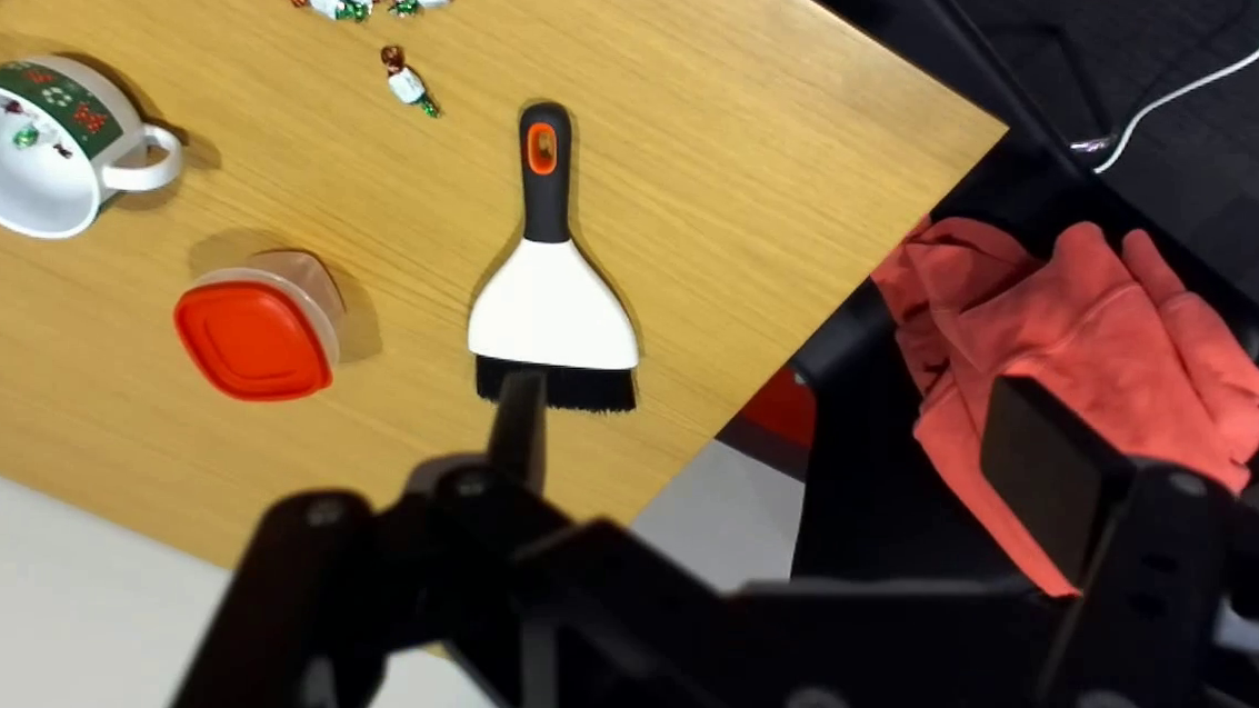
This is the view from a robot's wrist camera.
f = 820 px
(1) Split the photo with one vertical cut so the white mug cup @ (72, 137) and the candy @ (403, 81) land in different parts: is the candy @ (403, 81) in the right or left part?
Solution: Right.
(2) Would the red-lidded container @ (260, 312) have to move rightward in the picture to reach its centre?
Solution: Yes.
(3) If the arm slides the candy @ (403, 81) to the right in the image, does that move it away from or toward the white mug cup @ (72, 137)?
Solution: Away from.
